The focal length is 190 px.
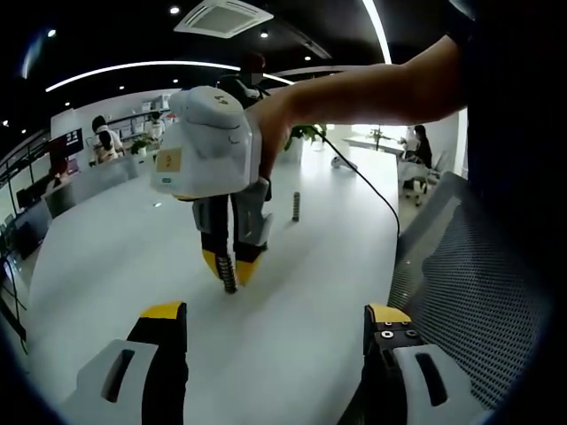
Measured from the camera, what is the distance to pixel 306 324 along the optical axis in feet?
0.59

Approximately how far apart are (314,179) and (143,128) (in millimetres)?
5147

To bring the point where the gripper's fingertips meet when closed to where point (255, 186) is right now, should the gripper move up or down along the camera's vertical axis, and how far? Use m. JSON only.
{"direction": "up", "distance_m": 0.088}

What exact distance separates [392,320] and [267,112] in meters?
0.20

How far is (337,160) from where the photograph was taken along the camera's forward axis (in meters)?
0.83

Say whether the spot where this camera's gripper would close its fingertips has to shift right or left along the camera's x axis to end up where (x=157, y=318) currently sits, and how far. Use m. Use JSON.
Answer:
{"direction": "left", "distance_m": 0.069}

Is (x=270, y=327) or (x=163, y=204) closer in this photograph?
(x=270, y=327)

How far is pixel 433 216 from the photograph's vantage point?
0.797 ft

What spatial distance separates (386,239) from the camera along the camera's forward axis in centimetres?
31.9

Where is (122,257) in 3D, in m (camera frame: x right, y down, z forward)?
(-0.305, 0.073, 0.261)

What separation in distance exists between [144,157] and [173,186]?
3319 millimetres

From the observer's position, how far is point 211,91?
8.8 cm

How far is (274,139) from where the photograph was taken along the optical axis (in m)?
0.17

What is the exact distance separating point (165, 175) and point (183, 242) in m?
0.25

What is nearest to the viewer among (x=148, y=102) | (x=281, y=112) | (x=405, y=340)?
(x=405, y=340)

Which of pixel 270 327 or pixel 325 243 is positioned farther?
pixel 325 243

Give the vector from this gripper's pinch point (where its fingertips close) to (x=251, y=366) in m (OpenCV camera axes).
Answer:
(-0.031, 0.080, 0.021)

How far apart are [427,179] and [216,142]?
3933mm

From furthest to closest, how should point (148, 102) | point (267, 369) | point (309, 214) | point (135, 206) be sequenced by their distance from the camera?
point (148, 102), point (135, 206), point (309, 214), point (267, 369)

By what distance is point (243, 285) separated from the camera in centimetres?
23.2

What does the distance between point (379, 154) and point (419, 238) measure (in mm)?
1511

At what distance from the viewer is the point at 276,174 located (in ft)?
2.34

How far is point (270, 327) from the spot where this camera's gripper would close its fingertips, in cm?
8.7

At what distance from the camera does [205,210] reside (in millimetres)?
191

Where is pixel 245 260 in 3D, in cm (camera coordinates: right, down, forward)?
(-3.8, 4.5, 19.9)

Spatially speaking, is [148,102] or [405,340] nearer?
[405,340]

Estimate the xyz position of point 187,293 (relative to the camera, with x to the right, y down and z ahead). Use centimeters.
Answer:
(-12.3, 9.8, 21.3)
